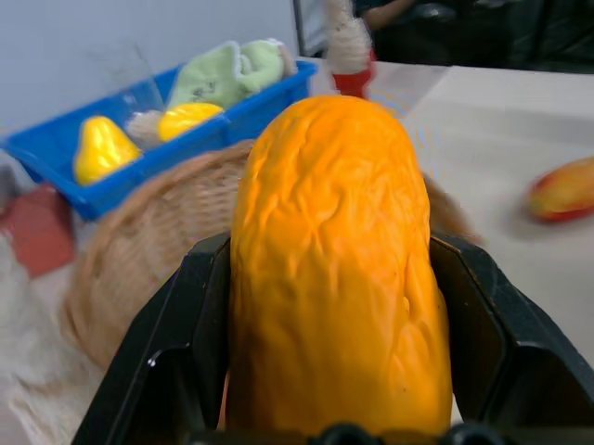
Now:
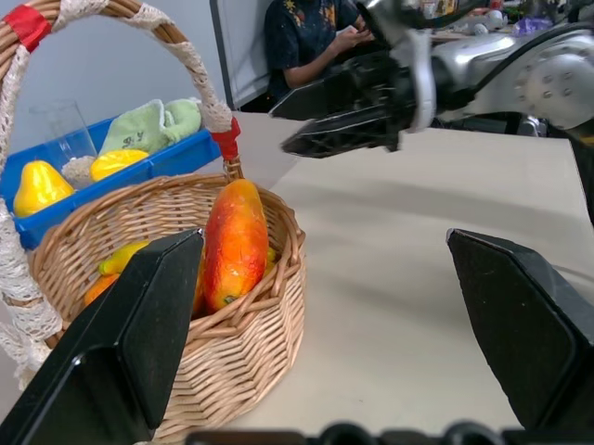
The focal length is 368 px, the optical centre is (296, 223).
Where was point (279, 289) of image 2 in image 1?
hidden
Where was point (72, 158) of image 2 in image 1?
[138, 114]
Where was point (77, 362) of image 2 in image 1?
on the gripper
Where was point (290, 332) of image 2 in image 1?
hidden
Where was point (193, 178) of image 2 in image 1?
hidden
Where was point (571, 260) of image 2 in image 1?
out of view
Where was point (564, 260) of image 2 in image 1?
out of view
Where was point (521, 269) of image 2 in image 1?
on the gripper
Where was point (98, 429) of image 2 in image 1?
on the gripper
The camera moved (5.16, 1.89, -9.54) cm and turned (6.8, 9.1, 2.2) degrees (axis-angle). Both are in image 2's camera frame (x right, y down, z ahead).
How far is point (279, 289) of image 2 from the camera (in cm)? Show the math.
Match in image 1: hidden, so can't triangulate
Depth ≈ 23.0 cm
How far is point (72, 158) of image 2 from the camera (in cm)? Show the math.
Match in image 1: (138, 114)
Lens distortion: small
Corrected for the turn = (138, 114) rotated by (-6.8, -9.1, -2.2) degrees = (65, 160)
Parallax in x = 65 − 72 = -7 px, too small to triangulate
Depth ≈ 59.7 cm
